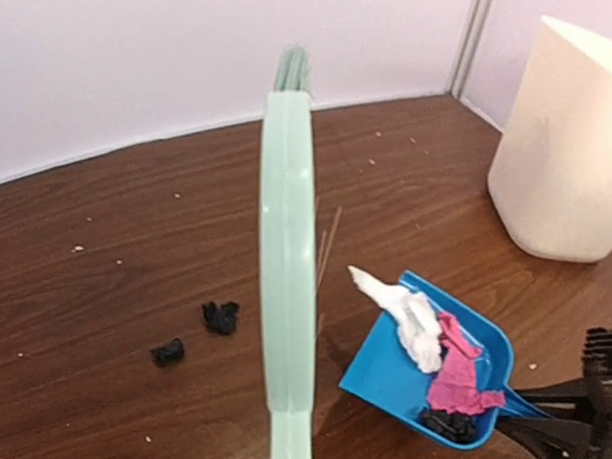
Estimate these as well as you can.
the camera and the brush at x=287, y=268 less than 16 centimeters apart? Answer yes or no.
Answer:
yes
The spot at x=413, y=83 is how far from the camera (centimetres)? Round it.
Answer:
86
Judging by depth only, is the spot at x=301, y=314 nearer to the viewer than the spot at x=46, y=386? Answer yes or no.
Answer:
yes
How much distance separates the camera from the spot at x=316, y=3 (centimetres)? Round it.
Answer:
65
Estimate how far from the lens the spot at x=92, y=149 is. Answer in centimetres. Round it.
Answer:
60
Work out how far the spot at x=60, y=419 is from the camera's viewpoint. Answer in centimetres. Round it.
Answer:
32
